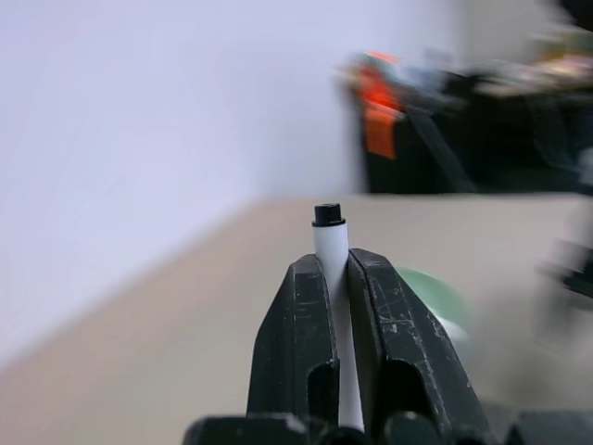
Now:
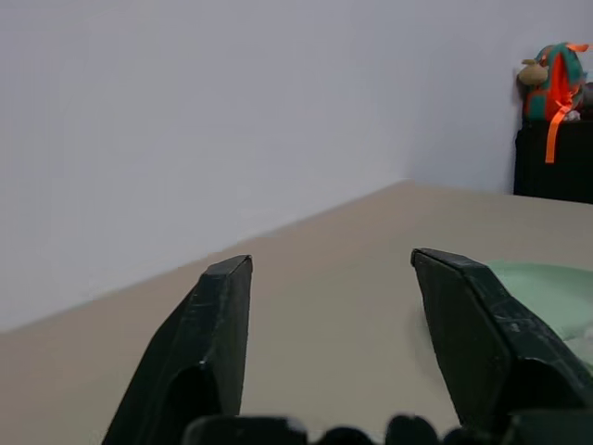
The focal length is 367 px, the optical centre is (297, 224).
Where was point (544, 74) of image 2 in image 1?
[366, 81]
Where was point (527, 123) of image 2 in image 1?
[361, 123]
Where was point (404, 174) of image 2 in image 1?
[261, 185]
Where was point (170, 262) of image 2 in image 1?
[12, 332]
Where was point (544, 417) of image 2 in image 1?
on the gripper
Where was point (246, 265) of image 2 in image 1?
on the gripper
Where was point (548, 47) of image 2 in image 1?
[366, 57]
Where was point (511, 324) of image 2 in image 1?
on the gripper
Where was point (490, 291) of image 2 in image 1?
on the gripper
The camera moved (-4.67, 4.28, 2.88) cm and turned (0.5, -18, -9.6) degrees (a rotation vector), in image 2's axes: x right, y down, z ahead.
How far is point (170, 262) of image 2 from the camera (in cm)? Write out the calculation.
Same point in image 1: (12, 332)
Lens distortion: too large to triangulate
Depth ≈ 59.9 cm
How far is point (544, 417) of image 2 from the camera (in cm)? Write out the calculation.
Same point in image 1: it moves with the camera, so can't triangulate
Depth ≈ 5.3 cm
